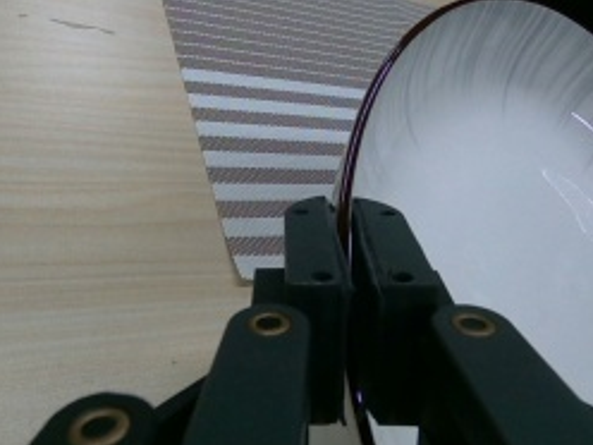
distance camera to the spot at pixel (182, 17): 0.35 metres
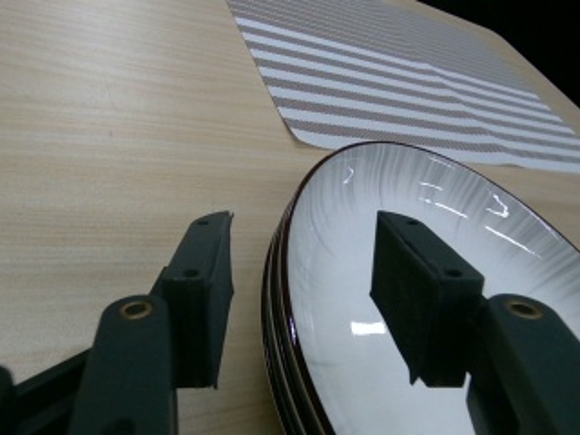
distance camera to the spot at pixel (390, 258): 0.09 metres
